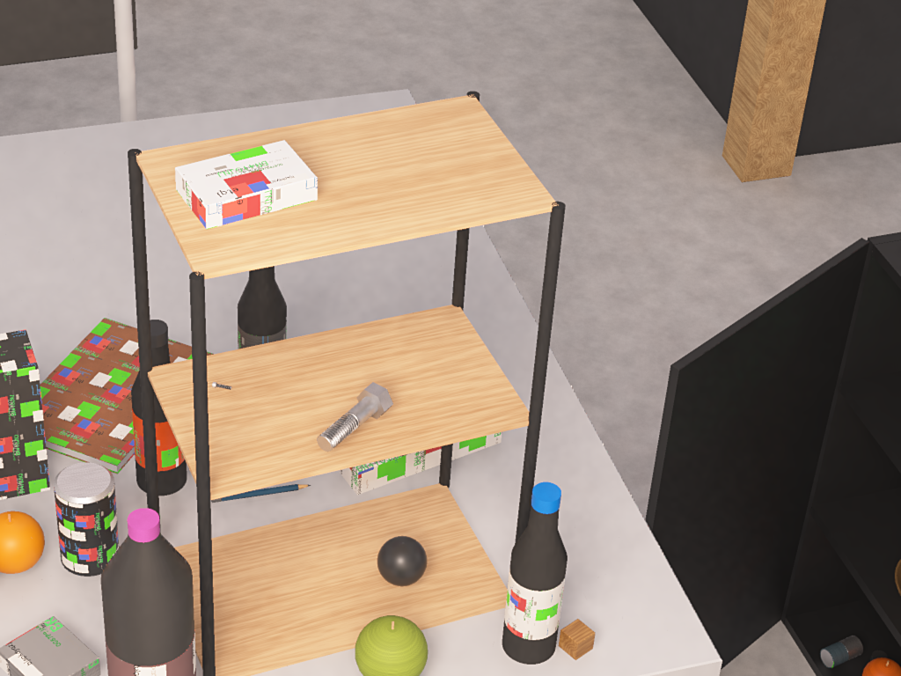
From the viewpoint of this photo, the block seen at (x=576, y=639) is 2.14 meters away.
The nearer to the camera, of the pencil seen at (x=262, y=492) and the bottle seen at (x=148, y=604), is the bottle.
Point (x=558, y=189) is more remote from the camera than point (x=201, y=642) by 2.02 meters.
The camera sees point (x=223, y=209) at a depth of 1.80 meters.
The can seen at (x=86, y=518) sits 2.14 meters from the camera.
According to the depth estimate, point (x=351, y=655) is 2.14 meters from the camera.
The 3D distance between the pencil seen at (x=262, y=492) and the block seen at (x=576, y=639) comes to 0.43 meters.
